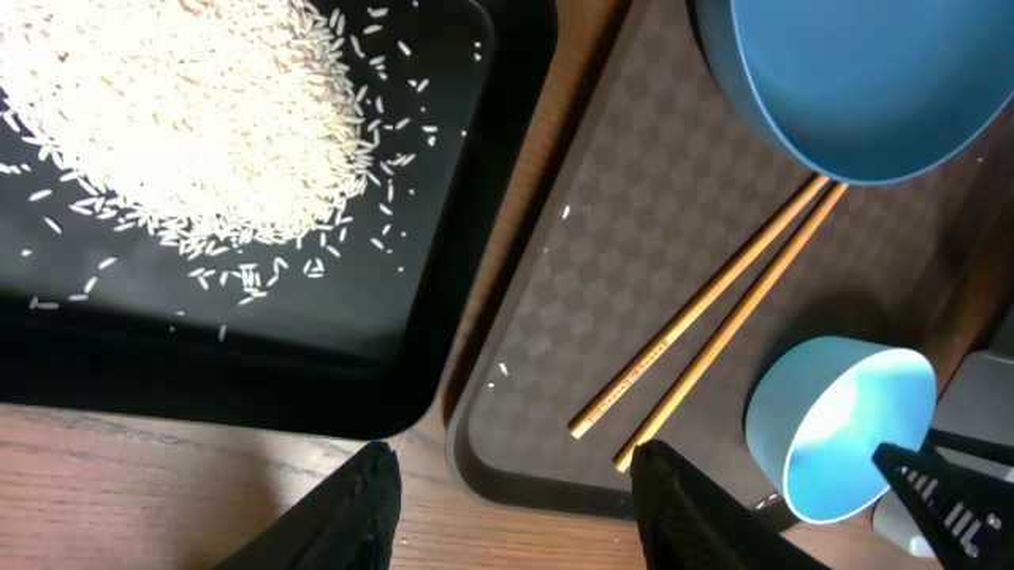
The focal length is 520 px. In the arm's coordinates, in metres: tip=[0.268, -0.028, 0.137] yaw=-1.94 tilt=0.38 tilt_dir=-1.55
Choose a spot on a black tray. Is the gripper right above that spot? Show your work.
Black tray: pixel (325, 364)
Spot straight below the gripper: (391, 263)
Gap right in the image ≈ -0.033 m
Gap up in the image ≈ -0.046 m
Image right, in the arm's axes = (cos(yaw), sin(yaw)) = (cos(-1.94), sin(-1.94)) = (-0.361, -0.933)
Image up, in the arm's axes = (-sin(yaw), cos(yaw)) = (0.933, -0.361)
Move = gap right · image right + gap up · image up = -0.033 · (-0.361, -0.933) + (-0.046) · (0.933, -0.361) = (-0.031, 0.047) m
New position = tip + move = (0.268, -0.028) + (-0.031, 0.047) = (0.237, 0.019) m
Length of the move = √((-0.031)² + 0.047²) = 0.056 m
Lined up (within 0.02 m)? 0.056 ≥ 0.02, so no
